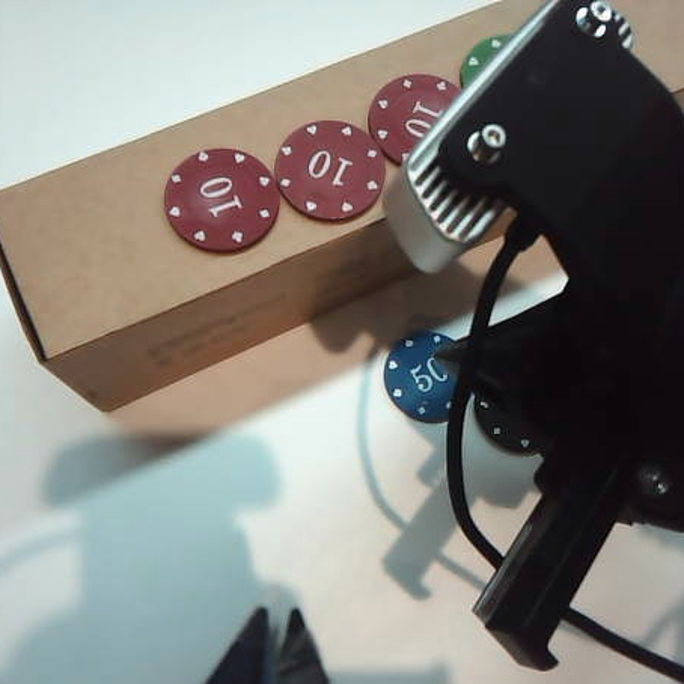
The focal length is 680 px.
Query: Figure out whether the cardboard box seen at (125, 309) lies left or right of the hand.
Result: left
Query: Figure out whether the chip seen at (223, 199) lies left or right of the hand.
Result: left
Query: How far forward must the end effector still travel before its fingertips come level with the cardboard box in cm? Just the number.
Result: 13.8
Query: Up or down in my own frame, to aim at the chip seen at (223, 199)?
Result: up
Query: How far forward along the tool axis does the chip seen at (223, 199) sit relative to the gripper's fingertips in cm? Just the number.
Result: 16.6
